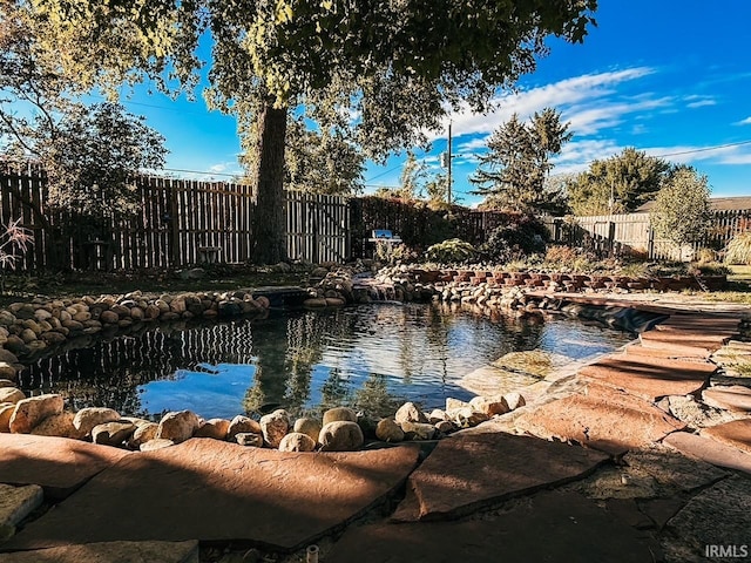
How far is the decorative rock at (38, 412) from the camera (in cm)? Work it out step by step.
Edge pixels: (9, 430), (62, 396)
Actual size ≈ 24.5 cm
Apparent size = √((62 - 9)² + (430 - 396)²) = 63 px
Focal length ≈ 460 px
Depth = focal length × actual size / apparent size = 460 × 24.5 / 63 = 178.9 cm
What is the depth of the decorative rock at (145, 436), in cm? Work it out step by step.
Edge pixels: (128, 444), (158, 425)
Actual size ≈ 13.4 cm
Apparent size = √((158 - 128)² + (444 - 425)²) = 36 px
Depth = focal length × actual size / apparent size = 460 × 13.4 / 36 = 171.2 cm
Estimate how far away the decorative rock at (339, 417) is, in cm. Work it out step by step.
Edge pixels: (321, 418), (356, 414)
Actual size ≈ 14.0 cm
Apparent size = √((356 - 321)² + (418 - 414)²) = 35 px
Depth = focal length × actual size / apparent size = 460 × 14.0 / 35 = 184.0 cm
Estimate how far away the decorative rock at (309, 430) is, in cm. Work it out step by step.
Edge pixels: (295, 420), (319, 432)
Actual size ≈ 10.5 cm
Apparent size = √((319 - 295)² + (432 - 420)²) = 27 px
Depth = focal length × actual size / apparent size = 460 × 10.5 / 27 = 178.9 cm
